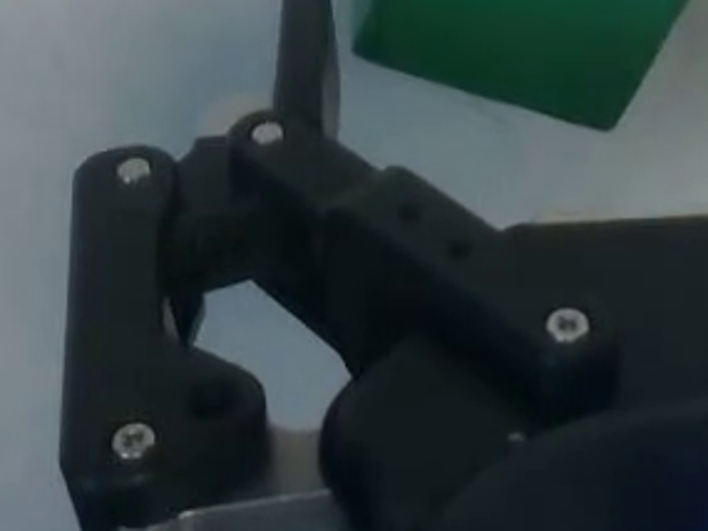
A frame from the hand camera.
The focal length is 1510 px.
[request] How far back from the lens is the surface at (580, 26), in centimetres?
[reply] 24.2 centimetres
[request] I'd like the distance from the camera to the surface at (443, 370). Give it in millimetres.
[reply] 144 millimetres
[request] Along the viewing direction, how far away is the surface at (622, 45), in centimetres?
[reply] 24.4 centimetres
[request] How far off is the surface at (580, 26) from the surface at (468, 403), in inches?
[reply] 4.6 inches
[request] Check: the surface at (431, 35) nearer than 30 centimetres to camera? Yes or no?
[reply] Yes
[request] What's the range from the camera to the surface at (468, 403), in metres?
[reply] 0.140 metres
